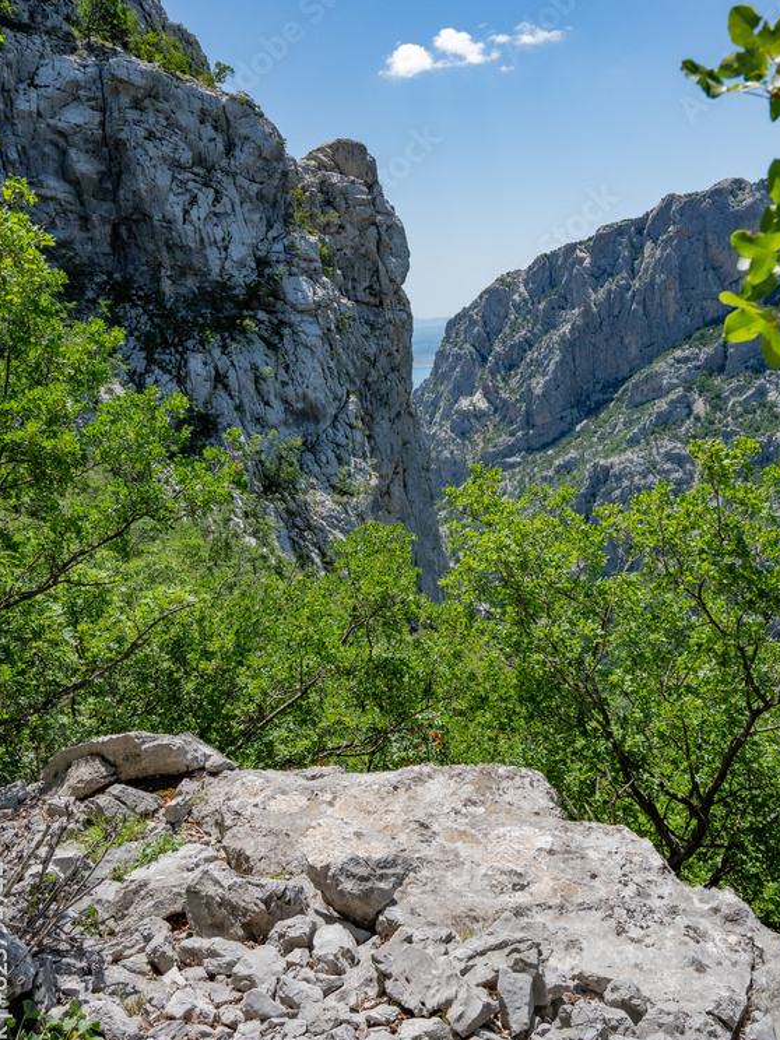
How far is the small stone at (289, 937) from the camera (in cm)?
472.3
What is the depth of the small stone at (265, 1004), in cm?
395.9
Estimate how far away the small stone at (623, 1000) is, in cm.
423.8
